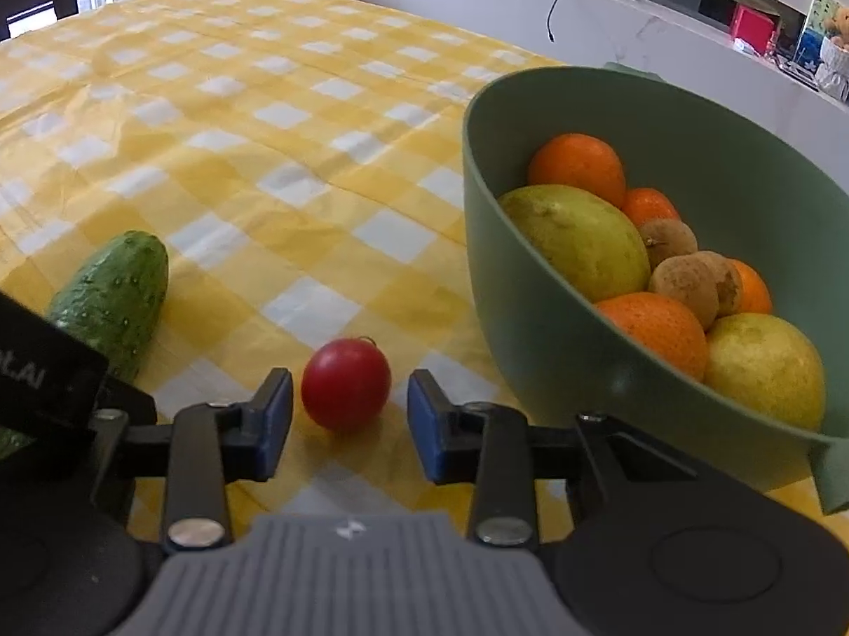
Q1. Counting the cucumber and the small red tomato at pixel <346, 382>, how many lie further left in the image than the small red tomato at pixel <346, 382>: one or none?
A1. one

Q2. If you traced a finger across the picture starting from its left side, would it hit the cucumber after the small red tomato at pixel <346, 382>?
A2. no

